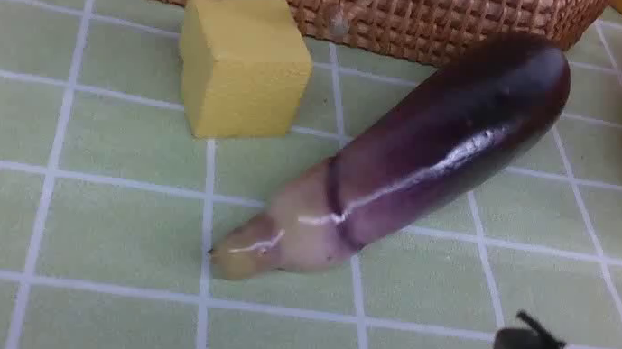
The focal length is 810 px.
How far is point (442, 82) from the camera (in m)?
0.272
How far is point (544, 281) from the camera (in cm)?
28.6
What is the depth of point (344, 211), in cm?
23.6
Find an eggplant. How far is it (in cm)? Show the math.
Location: (435, 143)
Edges: (366, 128), (428, 213)
Span in the image = √((428 - 366)² + (213 - 128)²) = 105 px
Physical span ≈ 3.3 cm
Depth = focal length × physical span / span in the image = 810 × 3.3 / 105 = 25.5 cm
